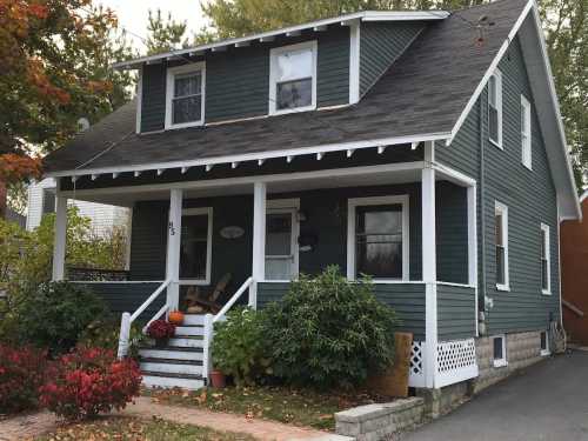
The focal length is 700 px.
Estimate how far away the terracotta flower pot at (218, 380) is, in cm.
1054.7
